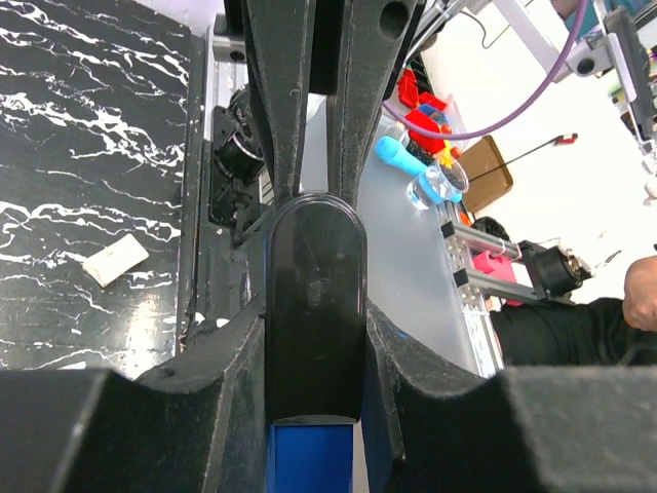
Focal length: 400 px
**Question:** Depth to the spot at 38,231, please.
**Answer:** 38.2 cm

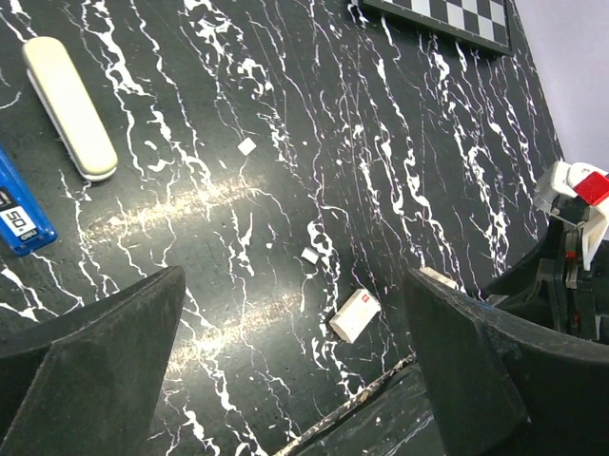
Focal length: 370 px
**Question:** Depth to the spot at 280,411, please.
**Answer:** 37.7 cm

